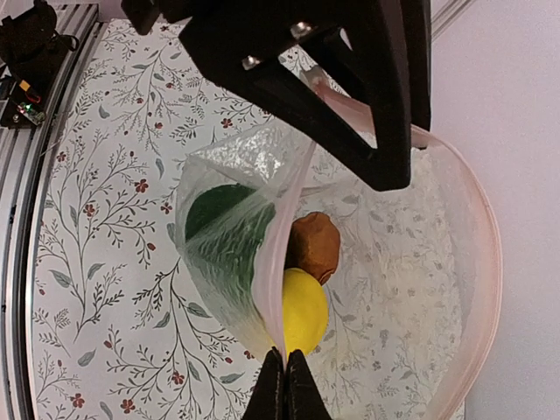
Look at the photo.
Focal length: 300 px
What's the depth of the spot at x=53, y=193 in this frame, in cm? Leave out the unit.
30.9
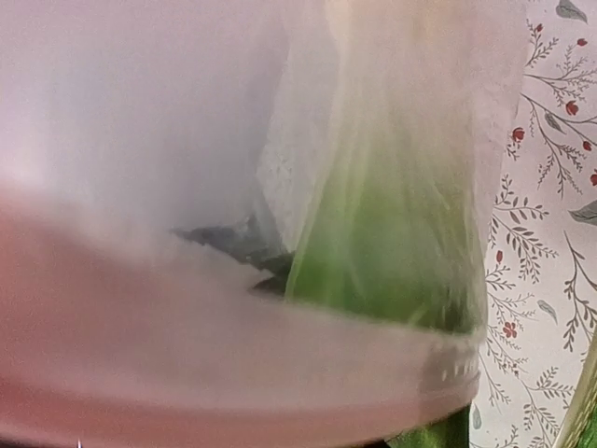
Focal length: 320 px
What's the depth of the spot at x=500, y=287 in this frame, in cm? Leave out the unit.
22.5
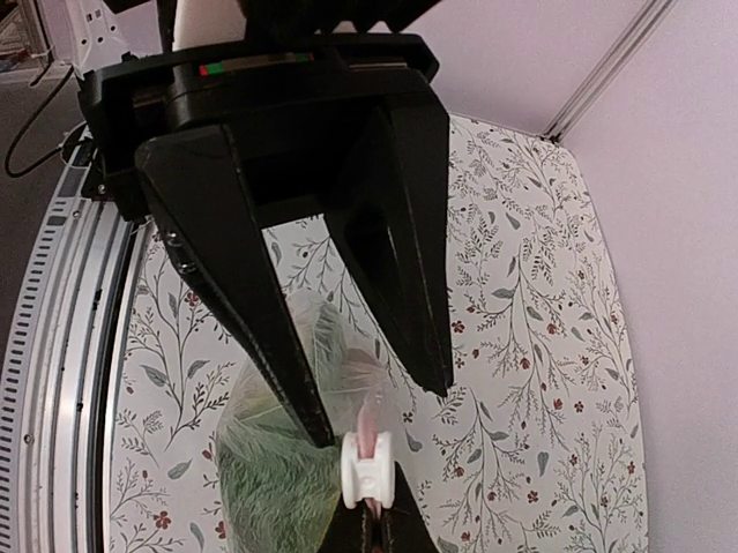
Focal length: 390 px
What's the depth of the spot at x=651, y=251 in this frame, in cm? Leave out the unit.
51.7
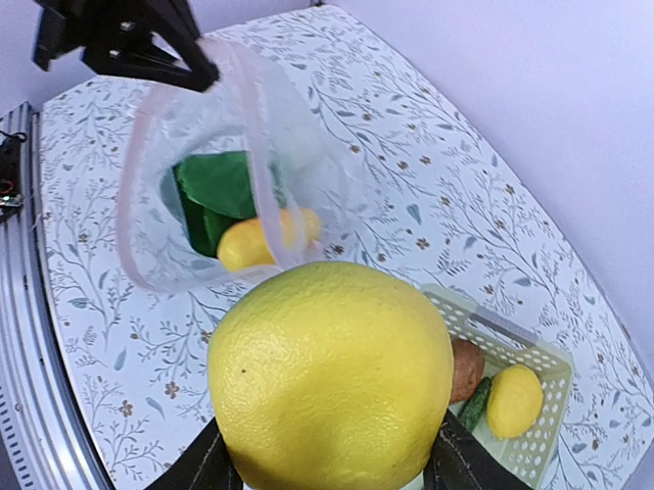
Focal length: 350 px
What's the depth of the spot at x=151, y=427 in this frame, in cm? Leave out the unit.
31.0
